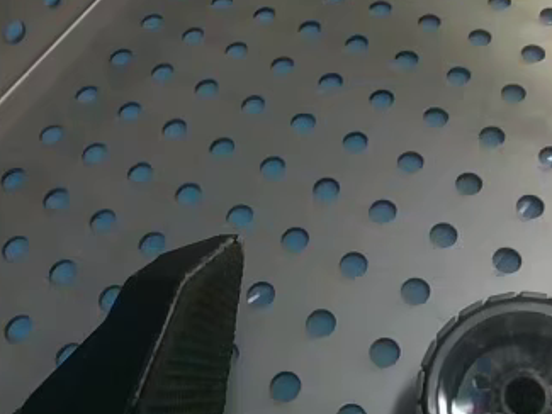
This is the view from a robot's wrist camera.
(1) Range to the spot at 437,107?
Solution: 6.6 in.
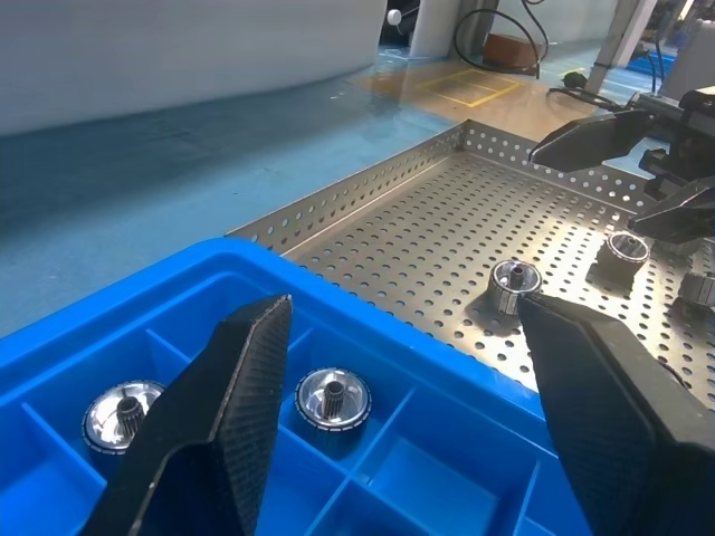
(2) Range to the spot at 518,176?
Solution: 20.5 in.
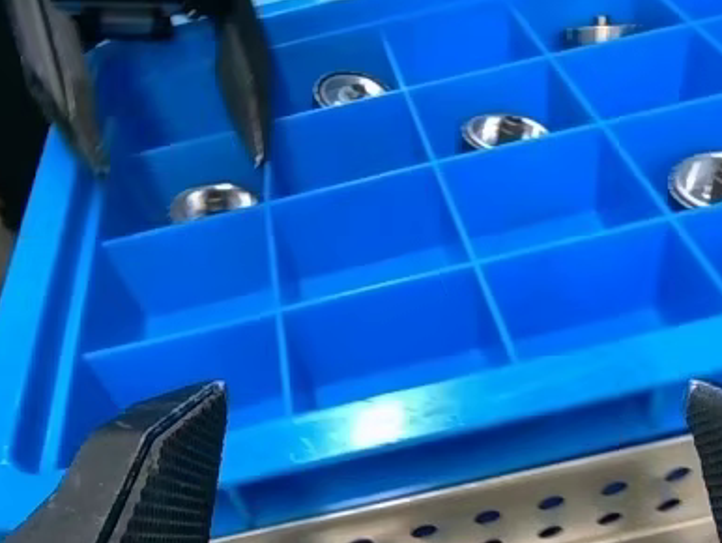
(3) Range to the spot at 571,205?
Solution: 9.5 in.
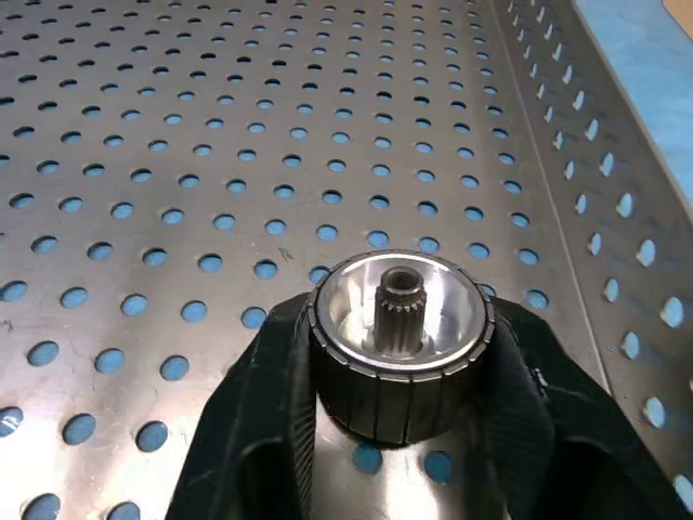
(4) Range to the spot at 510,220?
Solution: 5.5 in.
